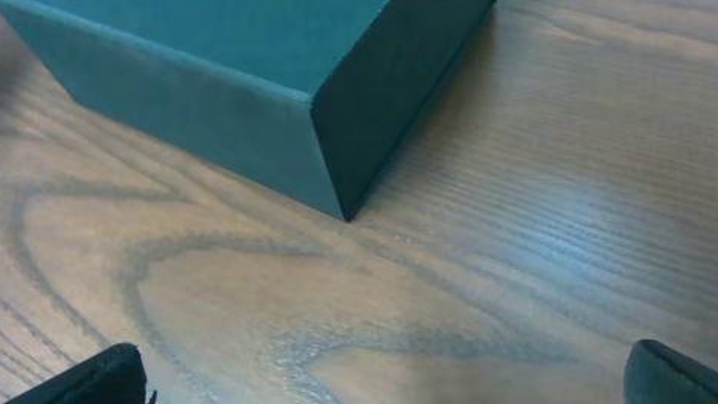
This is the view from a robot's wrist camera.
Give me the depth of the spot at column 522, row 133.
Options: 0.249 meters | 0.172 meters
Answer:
0.249 meters
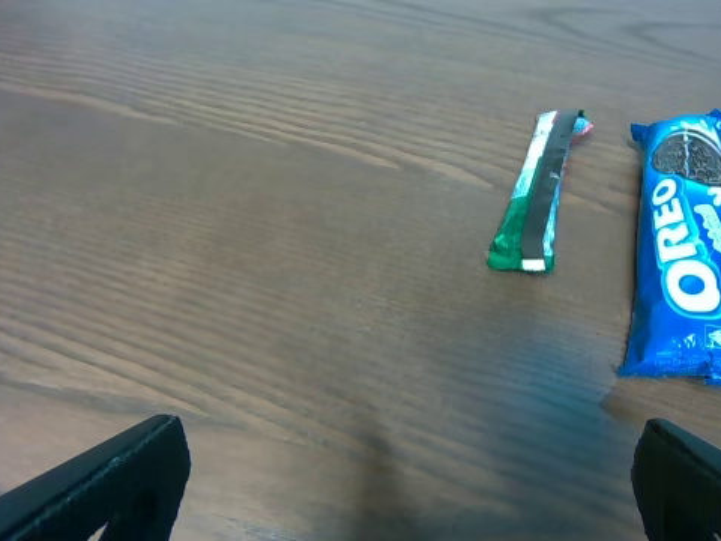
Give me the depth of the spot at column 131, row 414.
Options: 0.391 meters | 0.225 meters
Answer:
0.225 meters
